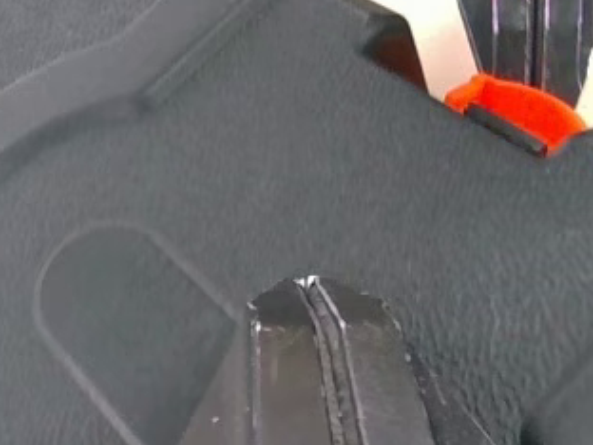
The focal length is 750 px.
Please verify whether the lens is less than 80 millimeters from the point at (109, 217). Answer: no
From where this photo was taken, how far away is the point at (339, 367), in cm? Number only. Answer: 7.0
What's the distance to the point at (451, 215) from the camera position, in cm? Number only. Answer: 11.3
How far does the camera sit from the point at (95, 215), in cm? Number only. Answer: 12.8
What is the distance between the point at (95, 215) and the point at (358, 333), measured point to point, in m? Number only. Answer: 0.067
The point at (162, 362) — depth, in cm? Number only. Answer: 11.0
